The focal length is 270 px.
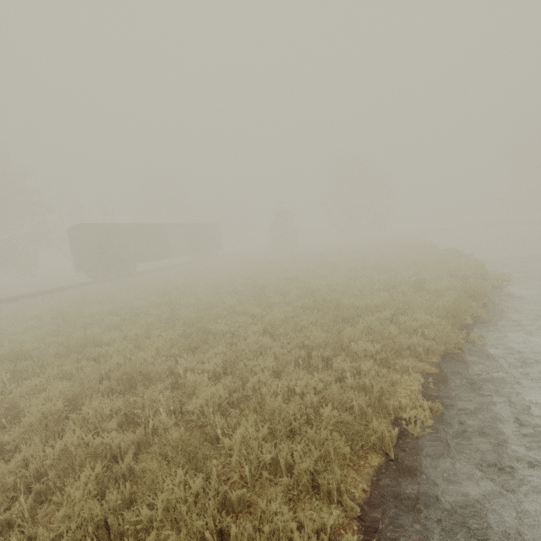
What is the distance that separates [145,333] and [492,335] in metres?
9.34

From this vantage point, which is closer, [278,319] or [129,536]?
[129,536]

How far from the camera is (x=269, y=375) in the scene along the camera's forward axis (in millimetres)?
5461

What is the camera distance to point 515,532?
103 inches

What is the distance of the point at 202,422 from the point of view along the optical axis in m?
4.50

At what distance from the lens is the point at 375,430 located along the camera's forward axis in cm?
367

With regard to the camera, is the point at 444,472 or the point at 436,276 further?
the point at 436,276

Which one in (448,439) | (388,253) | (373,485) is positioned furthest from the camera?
(388,253)

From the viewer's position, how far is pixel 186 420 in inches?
181

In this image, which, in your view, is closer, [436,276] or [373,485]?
[373,485]

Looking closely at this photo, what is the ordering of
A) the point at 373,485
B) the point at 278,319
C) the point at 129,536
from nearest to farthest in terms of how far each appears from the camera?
the point at 129,536 → the point at 373,485 → the point at 278,319

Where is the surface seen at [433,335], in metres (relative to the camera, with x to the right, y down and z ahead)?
(3.79, 1.51, 6.30)

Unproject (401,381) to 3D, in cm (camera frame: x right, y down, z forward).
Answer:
(244, 207, 503)

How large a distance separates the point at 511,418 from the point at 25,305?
2220cm

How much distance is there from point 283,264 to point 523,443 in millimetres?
19747

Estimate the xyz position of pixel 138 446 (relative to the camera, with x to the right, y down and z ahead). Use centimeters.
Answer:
(-197, 263, 403)

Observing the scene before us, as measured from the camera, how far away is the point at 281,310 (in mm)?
8875

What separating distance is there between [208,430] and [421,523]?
2.74 metres

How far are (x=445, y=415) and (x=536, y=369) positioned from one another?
8.61 ft
